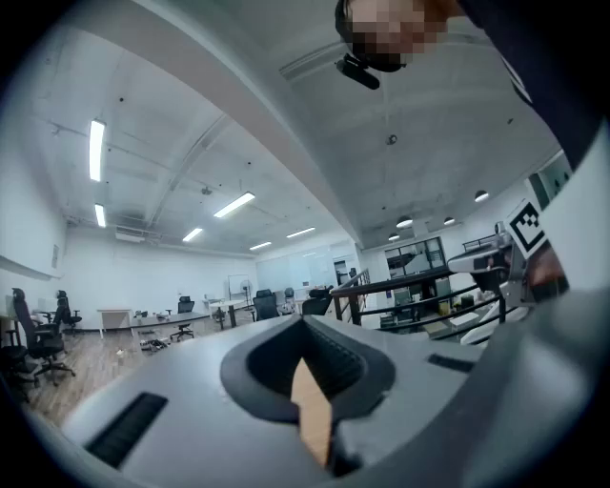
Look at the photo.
1. How far into the scene is the spot at x=263, y=219, counting from the camera?
Estimated at 5.38 m.
2. please estimate depth for the spot at x=228, y=295
Looks like 5.42 m.
3. What's the range from the camera to the spot at x=326, y=222?
6.49 m or so.
4. distance camera the spot at x=217, y=327
The camera is 3.48 m from the spot at x=217, y=327.
